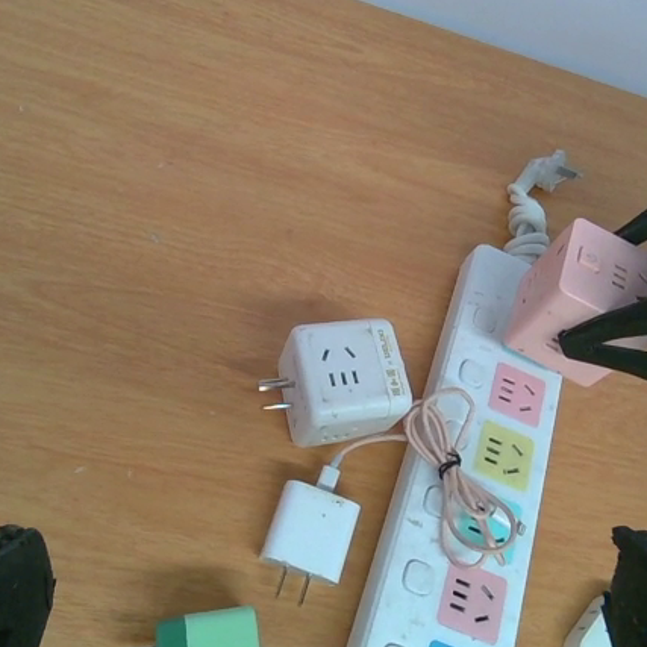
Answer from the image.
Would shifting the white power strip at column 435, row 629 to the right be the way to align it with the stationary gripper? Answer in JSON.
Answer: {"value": false}
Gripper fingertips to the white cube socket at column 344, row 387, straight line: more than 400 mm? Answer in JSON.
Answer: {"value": false}
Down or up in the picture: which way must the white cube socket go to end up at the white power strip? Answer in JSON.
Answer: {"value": "down"}
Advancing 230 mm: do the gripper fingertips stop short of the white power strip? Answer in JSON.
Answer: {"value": false}
